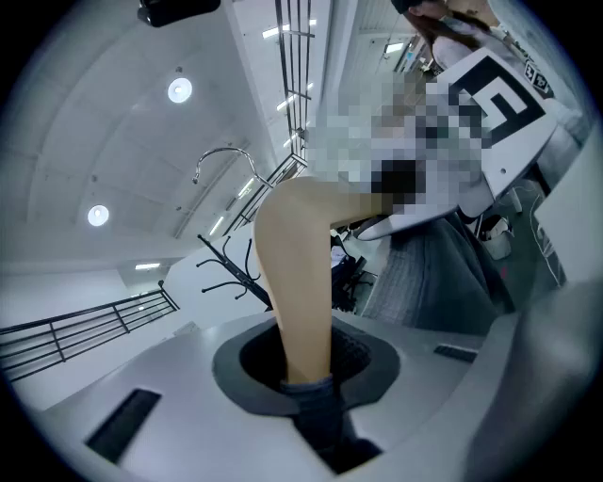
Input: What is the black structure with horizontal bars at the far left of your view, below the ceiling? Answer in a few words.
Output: A black metal railing
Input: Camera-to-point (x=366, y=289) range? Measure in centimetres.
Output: 234.7
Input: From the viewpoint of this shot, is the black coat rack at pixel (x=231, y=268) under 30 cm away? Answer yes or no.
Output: no
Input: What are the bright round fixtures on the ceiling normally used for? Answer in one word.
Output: Lighting
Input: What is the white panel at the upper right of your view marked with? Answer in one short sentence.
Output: There is a bold black geometric marking on the white panel.
